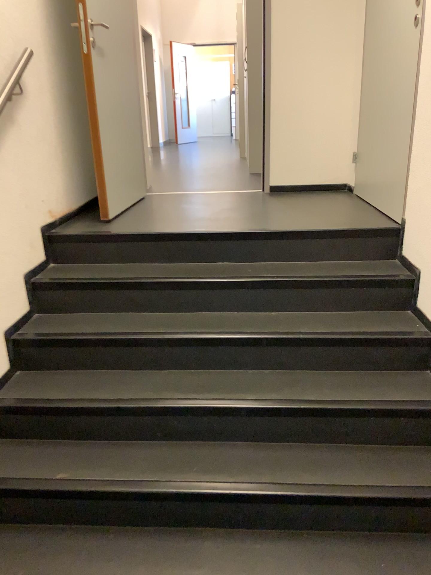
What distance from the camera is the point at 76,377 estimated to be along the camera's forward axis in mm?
2092

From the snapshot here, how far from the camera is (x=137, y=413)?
1917mm

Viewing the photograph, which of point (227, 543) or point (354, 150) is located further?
point (354, 150)

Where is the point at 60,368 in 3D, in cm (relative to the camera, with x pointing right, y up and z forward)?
(-69, -39, 213)

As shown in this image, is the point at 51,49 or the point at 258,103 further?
the point at 258,103

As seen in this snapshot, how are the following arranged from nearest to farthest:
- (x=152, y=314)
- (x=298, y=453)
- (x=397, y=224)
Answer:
(x=298, y=453) < (x=152, y=314) < (x=397, y=224)

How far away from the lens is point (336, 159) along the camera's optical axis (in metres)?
3.48

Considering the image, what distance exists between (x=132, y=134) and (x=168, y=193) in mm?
606

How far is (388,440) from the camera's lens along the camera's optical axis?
1.86 meters

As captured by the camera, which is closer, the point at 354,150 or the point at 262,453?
the point at 262,453

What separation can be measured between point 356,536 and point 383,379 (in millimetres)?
616

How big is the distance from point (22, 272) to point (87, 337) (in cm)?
46

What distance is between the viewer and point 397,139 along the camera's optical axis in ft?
7.86

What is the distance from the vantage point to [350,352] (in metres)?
2.05

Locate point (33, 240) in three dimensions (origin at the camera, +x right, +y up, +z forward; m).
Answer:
(-0.90, 0.20, 2.38)

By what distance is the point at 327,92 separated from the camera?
336 centimetres

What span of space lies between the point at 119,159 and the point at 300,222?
1173 mm

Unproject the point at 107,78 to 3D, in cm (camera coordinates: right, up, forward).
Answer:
(-63, 119, 280)

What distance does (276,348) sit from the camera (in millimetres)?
2072

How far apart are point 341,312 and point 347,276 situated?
0.18m

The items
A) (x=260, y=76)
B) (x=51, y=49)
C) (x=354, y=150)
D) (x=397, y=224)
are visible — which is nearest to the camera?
(x=397, y=224)

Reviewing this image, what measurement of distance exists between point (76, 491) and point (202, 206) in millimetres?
1913

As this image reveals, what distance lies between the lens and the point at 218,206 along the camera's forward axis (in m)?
3.10
